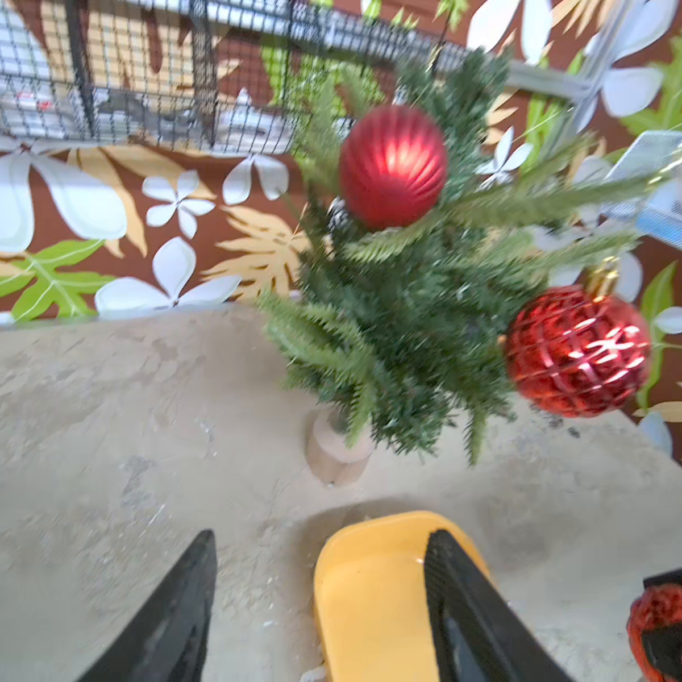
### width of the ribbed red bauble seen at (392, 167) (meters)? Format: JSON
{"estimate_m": 0.054}

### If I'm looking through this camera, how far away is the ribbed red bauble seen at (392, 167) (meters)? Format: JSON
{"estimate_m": 0.181}

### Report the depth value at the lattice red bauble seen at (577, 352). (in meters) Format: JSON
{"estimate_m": 0.156}

